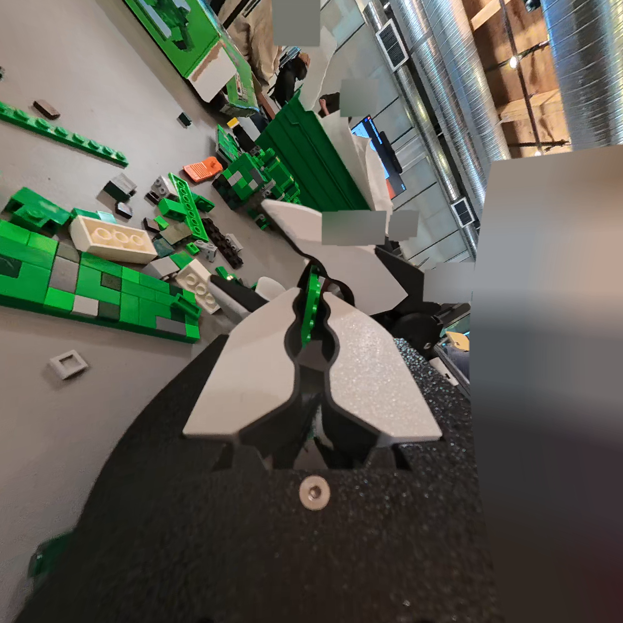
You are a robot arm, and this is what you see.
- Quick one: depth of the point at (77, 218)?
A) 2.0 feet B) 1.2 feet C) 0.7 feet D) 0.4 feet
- D) 0.4 feet
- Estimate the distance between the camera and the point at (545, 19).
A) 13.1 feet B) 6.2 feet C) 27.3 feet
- B) 6.2 feet
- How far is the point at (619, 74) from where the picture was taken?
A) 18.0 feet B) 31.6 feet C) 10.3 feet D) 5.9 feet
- D) 5.9 feet
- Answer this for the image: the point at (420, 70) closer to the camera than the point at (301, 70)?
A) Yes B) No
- B) No
